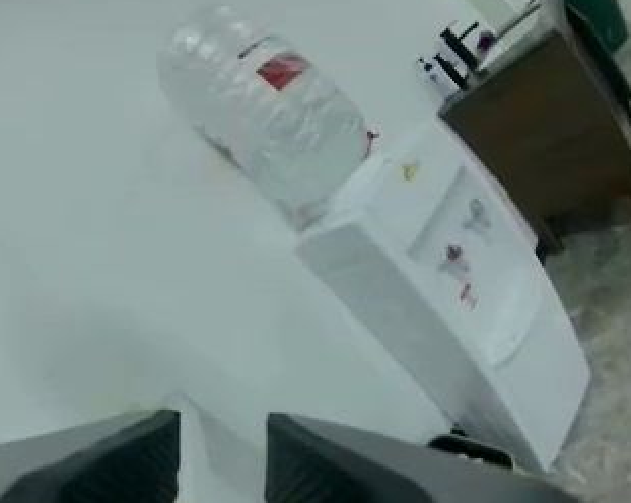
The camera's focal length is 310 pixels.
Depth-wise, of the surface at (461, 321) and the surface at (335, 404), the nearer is the surface at (461, 321).
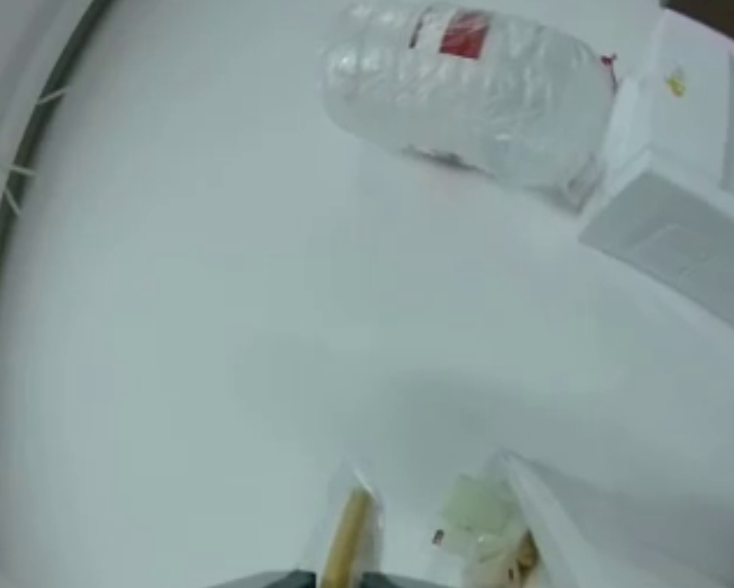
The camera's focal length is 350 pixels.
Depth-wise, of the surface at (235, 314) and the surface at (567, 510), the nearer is the surface at (567, 510).
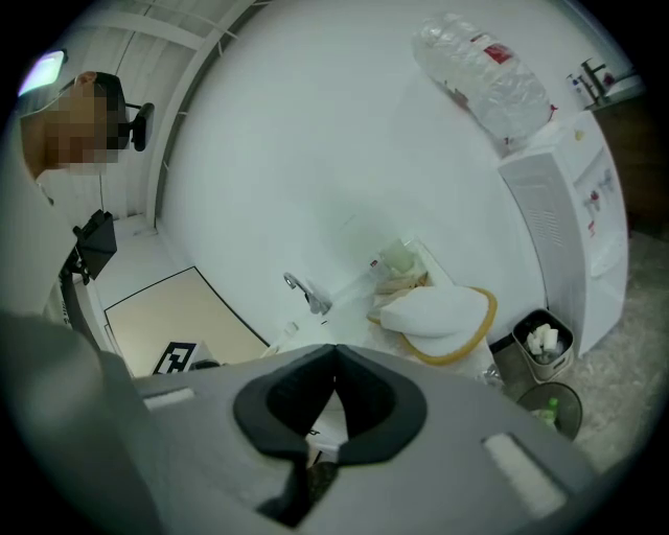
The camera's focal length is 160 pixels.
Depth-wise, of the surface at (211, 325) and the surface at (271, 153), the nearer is the surface at (271, 153).
